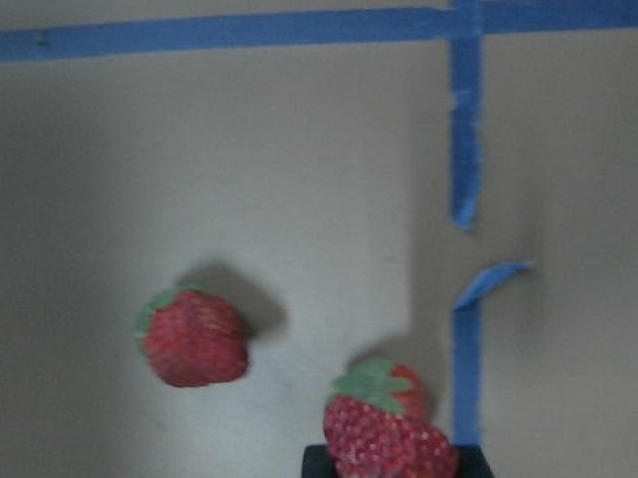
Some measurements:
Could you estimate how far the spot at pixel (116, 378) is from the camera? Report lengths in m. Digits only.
0.221
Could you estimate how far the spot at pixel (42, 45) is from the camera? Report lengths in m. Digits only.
0.210
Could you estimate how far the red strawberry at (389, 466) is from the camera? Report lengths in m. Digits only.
0.135
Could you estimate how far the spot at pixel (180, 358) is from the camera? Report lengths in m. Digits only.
0.185
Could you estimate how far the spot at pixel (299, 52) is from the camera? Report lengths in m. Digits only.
0.196
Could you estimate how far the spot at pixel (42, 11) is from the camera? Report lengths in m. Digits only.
0.208
